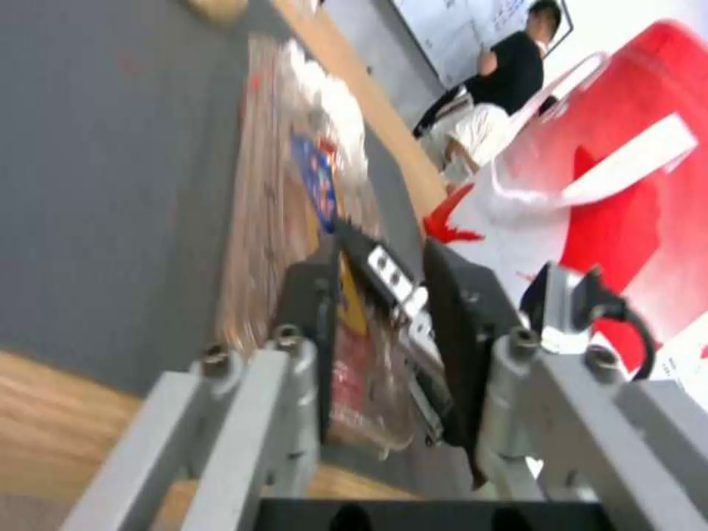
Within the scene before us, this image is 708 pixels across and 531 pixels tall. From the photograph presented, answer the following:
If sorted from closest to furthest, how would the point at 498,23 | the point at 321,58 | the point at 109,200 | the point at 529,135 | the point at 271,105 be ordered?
the point at 109,200 → the point at 271,105 → the point at 529,135 → the point at 321,58 → the point at 498,23

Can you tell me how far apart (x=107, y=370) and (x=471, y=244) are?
1.274ft

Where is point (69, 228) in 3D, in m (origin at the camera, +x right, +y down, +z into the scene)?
(-0.102, -0.010, 0.127)

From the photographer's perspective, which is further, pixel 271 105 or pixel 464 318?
pixel 271 105

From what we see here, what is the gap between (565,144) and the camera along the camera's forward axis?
347mm

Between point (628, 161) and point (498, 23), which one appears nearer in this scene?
point (628, 161)

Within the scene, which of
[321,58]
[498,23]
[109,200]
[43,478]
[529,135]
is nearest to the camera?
[43,478]

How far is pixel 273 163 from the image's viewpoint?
0.220 metres

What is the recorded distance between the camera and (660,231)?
27.6 cm

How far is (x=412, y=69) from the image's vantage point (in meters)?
3.078

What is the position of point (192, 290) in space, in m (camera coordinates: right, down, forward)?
(-0.071, 0.008, 0.157)

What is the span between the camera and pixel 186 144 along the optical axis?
0.197 meters

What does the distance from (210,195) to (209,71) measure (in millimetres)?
92

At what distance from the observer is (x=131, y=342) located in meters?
0.127

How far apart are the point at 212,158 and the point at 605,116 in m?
0.332

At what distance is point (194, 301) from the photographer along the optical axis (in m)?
0.156

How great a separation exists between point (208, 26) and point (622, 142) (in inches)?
13.54

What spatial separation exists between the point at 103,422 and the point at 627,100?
0.396 metres

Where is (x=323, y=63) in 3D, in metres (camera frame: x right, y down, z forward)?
(-0.041, -0.206, 0.487)

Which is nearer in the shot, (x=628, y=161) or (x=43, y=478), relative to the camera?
(x=43, y=478)

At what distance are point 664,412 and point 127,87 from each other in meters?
0.225

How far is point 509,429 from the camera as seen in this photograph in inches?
3.35

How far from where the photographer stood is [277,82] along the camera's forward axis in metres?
0.268
